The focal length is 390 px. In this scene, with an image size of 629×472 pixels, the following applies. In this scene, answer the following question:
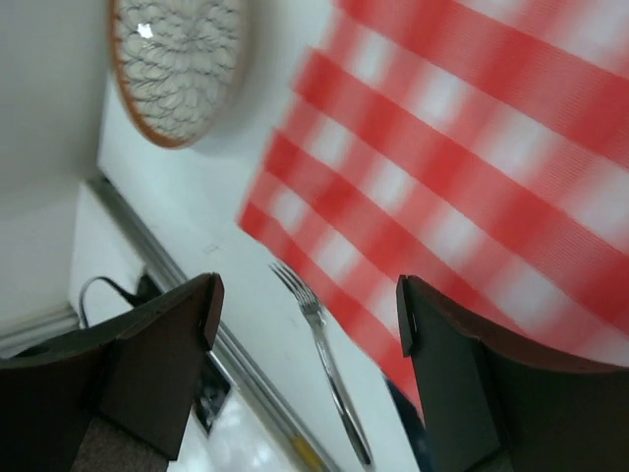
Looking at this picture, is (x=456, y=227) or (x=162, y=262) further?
(x=162, y=262)

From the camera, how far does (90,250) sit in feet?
2.006

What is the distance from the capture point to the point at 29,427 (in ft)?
0.191

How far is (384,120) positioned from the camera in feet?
0.847

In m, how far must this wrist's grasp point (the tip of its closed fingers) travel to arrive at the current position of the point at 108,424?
0.084

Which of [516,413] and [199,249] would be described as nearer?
[516,413]

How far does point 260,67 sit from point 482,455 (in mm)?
320

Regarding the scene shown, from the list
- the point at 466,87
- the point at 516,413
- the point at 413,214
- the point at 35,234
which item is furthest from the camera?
the point at 35,234

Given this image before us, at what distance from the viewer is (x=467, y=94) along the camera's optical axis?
0.221 meters

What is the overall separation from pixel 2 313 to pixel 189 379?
2.354ft

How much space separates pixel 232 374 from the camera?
16.90 inches

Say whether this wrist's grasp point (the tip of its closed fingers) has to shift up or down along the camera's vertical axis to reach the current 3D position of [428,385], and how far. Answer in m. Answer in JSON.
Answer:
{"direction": "down", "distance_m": 0.026}

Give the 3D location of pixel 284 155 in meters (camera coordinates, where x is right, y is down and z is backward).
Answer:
(-0.031, -0.062, -0.309)

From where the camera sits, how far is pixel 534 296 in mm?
215

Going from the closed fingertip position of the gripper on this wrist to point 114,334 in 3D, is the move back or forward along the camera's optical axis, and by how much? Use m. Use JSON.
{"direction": "back", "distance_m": 0.063}

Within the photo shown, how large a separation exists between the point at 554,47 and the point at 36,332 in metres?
0.834

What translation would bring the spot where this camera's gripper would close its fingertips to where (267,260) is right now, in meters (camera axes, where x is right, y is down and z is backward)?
(-0.046, 0.006, -0.213)

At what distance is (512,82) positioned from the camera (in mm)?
205

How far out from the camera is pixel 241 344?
41.4cm

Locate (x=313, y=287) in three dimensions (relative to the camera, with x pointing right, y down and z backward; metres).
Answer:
(-0.008, 0.042, -0.301)

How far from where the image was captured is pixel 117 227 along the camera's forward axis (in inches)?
21.04

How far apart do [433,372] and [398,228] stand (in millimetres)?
160

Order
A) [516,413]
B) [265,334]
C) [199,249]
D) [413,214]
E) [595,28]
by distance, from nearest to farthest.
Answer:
[516,413]
[595,28]
[413,214]
[265,334]
[199,249]

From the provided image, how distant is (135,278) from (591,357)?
1.675 ft

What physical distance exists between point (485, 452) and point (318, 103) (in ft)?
0.849

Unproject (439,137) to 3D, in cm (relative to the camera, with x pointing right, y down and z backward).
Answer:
(7.2, -5.9, -23.6)
